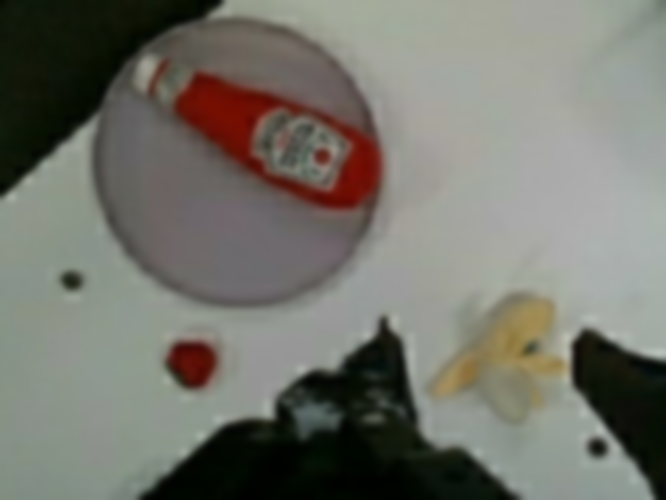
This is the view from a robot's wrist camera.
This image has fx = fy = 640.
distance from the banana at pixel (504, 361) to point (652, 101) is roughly 10.8 in
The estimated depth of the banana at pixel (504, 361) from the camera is 22.0 in.
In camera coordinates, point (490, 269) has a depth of 22.5 in.
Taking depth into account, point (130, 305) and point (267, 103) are 8.5 in apart.
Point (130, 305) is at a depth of 22.7 in.
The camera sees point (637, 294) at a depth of 22.5 in.
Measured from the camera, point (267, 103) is 20.5 in away.
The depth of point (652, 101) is 22.6 in.
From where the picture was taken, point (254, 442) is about 4.1 in away.
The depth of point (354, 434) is 4.1 in.
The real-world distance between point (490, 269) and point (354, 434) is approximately 19.2 in.
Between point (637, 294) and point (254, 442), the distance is 21.6 in.
